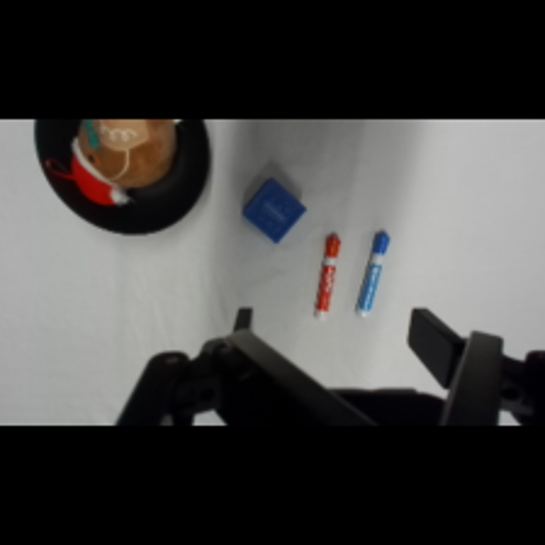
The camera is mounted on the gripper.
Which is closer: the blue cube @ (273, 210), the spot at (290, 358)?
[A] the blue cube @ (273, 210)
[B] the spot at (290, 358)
A
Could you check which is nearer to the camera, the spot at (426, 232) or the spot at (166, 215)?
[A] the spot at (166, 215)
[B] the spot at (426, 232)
A
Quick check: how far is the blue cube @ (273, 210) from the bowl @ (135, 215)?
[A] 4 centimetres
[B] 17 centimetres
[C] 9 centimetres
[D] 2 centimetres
B
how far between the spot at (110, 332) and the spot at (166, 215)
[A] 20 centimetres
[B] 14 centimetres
A
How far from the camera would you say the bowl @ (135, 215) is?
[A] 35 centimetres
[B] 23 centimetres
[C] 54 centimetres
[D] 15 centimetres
A
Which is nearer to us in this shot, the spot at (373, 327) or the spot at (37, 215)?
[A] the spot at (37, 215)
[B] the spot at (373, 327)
A
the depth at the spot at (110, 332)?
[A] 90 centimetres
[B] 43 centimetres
B
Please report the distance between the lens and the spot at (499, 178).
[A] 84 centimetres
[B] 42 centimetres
B
